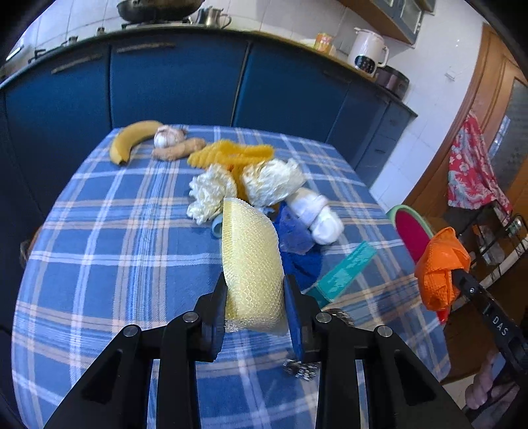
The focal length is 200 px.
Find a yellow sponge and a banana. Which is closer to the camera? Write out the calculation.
Yellow sponge: pixel (253, 273), depth ≈ 11.0 cm
Banana: pixel (136, 133), depth ≈ 29.2 cm
Comparison: 11.0 < 29.2
Closer: yellow sponge
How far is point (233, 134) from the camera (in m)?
0.393
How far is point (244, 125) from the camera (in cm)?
62.9
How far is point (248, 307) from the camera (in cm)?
9.9
